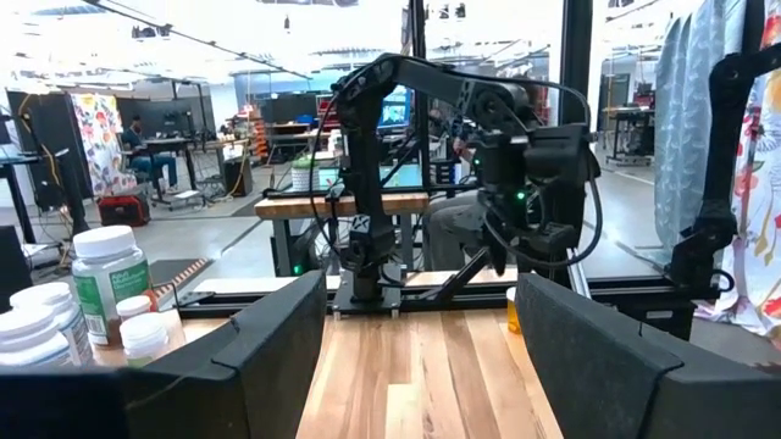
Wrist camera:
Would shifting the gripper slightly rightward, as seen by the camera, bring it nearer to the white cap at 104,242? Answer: no
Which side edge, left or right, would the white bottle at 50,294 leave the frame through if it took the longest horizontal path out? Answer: right
